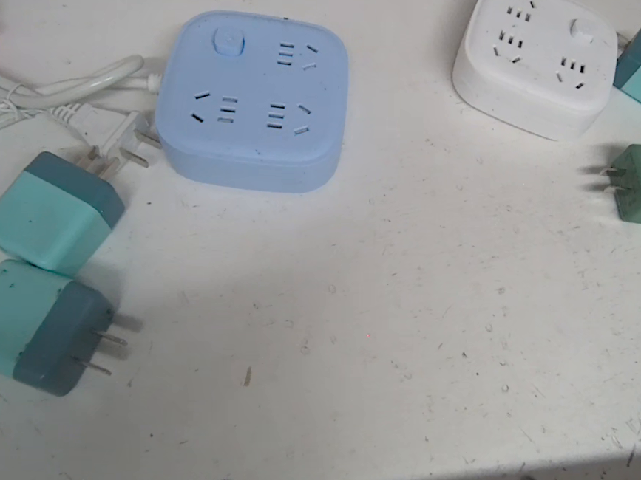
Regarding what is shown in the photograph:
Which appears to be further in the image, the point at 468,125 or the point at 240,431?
the point at 468,125

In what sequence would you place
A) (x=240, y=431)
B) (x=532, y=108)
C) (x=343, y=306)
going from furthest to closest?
(x=532, y=108), (x=343, y=306), (x=240, y=431)

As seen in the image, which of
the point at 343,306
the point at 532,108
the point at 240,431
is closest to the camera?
the point at 240,431

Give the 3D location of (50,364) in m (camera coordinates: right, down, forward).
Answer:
(-0.106, 0.046, 0.215)

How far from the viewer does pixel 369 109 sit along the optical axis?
30.9cm

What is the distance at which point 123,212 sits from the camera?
0.271 metres

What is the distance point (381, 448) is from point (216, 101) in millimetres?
181

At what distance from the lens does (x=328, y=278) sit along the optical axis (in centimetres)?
26.3

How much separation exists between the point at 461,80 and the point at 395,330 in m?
0.157

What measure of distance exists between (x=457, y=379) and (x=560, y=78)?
18.3 centimetres

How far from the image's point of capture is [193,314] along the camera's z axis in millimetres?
252

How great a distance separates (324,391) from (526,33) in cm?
24.1

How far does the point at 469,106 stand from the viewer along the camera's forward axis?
0.315 metres

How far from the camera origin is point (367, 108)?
31.0 centimetres

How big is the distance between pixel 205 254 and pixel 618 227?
0.240 m

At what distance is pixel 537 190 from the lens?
0.293 meters

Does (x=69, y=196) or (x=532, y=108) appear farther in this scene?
(x=532, y=108)

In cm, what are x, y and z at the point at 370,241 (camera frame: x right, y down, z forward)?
(2.9, 0.0, 27.2)

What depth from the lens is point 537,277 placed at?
26.9cm

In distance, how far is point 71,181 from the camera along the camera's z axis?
24.7cm

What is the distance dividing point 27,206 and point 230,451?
0.137 metres

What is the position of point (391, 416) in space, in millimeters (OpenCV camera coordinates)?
(35, 78, 236)

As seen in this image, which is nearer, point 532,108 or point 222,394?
point 222,394
